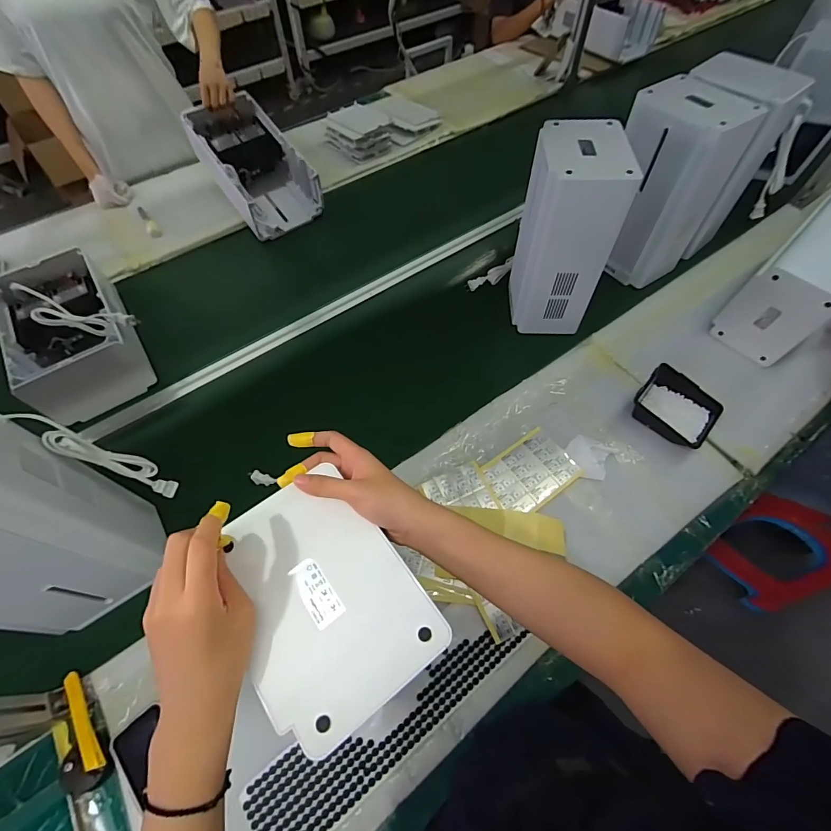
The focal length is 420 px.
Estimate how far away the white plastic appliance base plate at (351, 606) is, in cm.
34.6
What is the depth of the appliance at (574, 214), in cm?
83.6
